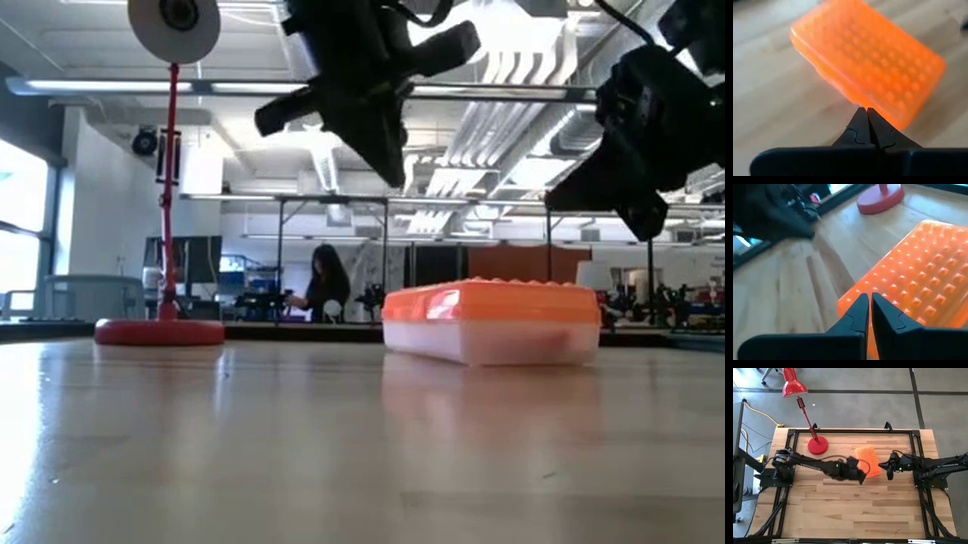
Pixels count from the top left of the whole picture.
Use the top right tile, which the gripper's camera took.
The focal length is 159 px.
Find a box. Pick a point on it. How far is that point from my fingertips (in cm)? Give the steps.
Where the fingertips would meet: at (869, 116), depth ≈ 11.0 cm
Box: at (868, 61), depth ≈ 21.3 cm
Ahead = object depth - fingertip depth = 21.3 - 11.0 = 10.3 cm
Right of the fingertips ≈ 0.9 cm
Down from the fingertips ≈ -5.6 cm
Distance = sqrt(ahead^2 + right^2 + down^2) = sqrt(10.3^2 + 0.9^2 + (-5.6)^2) = 11.8 cm
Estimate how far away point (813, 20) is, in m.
0.227
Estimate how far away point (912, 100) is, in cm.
20.0
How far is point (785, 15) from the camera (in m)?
0.302
